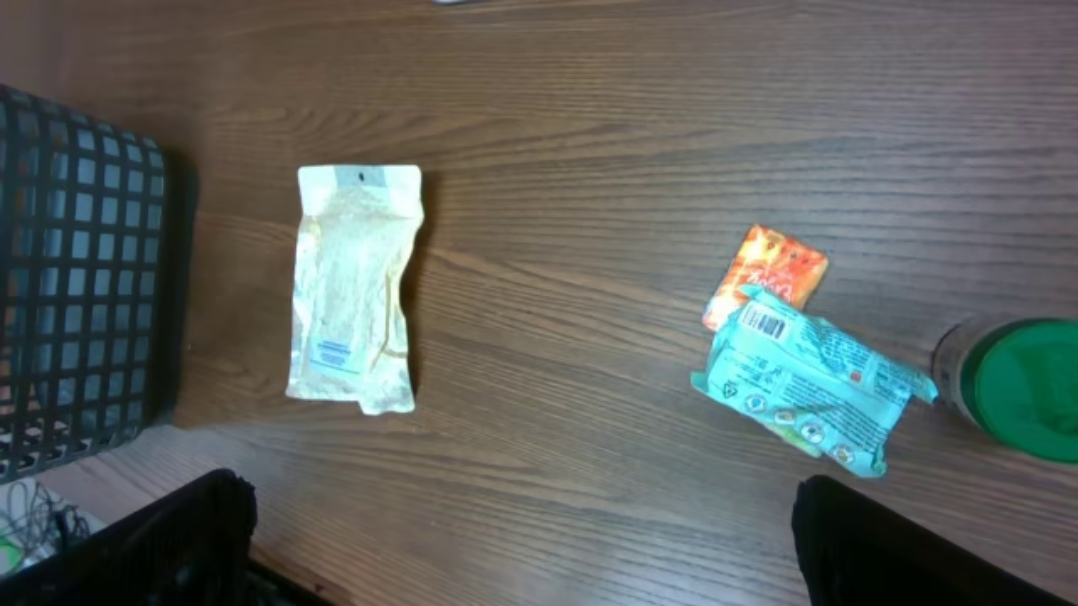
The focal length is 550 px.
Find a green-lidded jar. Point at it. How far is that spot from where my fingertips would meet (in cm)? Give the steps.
Where the fingertips would meet: at (532, 501), depth ≈ 9.5 cm
Green-lidded jar: at (1004, 362), depth ≈ 25.7 cm
Forward = object depth - fingertip depth = 25.7 - 9.5 = 16.2 cm
Right of the fingertips ≈ 22.4 cm
Down from the fingertips ≈ -0.5 cm
Distance = √(forward² + right² + down²) = √(16.2² + 22.4² + (-0.5)²) = 27.6 cm
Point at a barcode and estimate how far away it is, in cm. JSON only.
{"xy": [768, 325], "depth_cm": 33.6}
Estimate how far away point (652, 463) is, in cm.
41.1
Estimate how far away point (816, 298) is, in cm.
36.6
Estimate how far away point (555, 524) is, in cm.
44.4
